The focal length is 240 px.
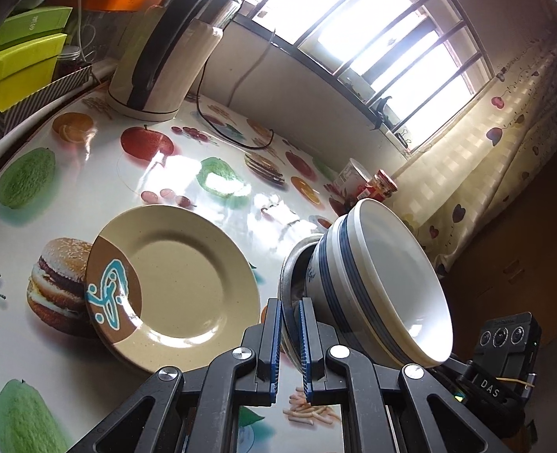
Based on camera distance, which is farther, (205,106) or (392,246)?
(205,106)

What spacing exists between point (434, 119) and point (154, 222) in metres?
0.889

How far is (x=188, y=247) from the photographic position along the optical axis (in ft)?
0.674

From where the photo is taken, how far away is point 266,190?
40.2 centimetres

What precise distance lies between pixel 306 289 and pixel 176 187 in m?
0.223

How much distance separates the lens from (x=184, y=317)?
0.166 m

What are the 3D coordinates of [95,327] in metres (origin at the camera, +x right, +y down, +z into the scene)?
(-0.120, 0.062, 0.112)

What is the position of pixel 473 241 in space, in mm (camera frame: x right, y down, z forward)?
(955, 52, 896)

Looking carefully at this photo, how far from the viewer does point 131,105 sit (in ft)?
0.927

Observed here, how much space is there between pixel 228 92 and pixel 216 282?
52.7cm

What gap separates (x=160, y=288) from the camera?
167mm

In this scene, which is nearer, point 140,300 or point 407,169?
point 140,300

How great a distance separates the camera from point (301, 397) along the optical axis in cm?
19.7

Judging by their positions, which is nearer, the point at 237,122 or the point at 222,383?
the point at 222,383

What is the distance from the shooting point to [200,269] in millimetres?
202

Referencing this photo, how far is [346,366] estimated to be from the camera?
0.067 metres

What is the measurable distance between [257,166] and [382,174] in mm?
290

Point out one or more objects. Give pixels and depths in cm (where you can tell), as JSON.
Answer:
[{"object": "fruit-print table", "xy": [74, 177]}, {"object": "white cup", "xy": [348, 177], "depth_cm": 60.7}, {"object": "metal plate", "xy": [291, 263]}, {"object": "curtain", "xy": [485, 157], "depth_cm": 54.2}, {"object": "white electric kettle", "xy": [164, 59]}]
